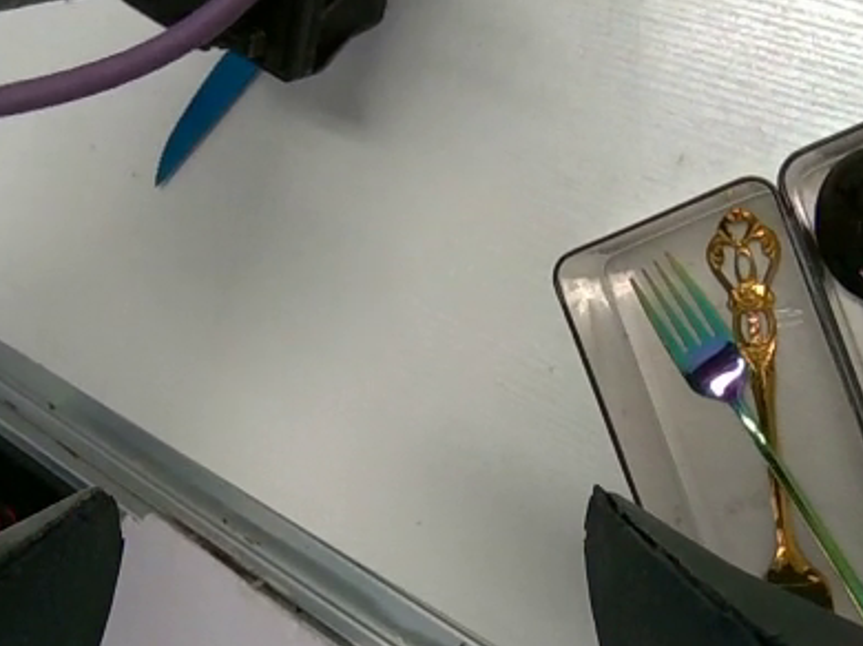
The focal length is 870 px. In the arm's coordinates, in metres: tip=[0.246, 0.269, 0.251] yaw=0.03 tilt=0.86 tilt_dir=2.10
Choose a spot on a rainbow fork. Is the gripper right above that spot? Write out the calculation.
Rainbow fork: at (687, 337)
Spot straight below the gripper: (657, 373)
Gap right in the image ~ 0.011 m
Gap up in the image ~ 0.016 m
Image right, in the arm's axes = (cos(yaw), sin(yaw)) = (cos(0.03), sin(0.03)) = (1.000, 0.030)
Image up, in the arm's axes = (-sin(yaw), cos(yaw)) = (-0.030, 1.000)
Move = gap right * image right + gap up * image up = 0.011 * (1.000, 0.030) + 0.016 * (-0.030, 1.000) = (0.011, 0.016) m
Target = tip + move = (0.246, 0.269) + (0.011, 0.016) = (0.257, 0.285) m
Length of the move = sqrt(0.011**2 + 0.016**2) = 0.019 m
Lined up (within 0.02 m)? 0.019 < 0.02, so yes
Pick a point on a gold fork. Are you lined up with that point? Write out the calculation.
Gold fork: at (762, 401)
Spot straight below the gripper: (657, 373)
Gap right in the image ~ 0.042 m
Gap up in the image ~ -0.008 m
Image right, in the arm's axes = (cos(yaw), sin(yaw)) = (cos(0.03), sin(0.03)) = (1.000, 0.030)
Image up, in the arm's axes = (-sin(yaw), cos(yaw)) = (-0.030, 1.000)
Move = gap right * image right + gap up * image up = 0.042 * (1.000, 0.030) + (-0.008) * (-0.030, 1.000) = (0.042, -0.007) m
Target = tip + move = (0.246, 0.269) + (0.042, -0.007) = (0.288, 0.262) m
Length of the move = sqrt(0.042**2 + (-0.007)**2) = 0.043 m
Lined up (within 0.02 m)? 0.043 >= 0.02, so no
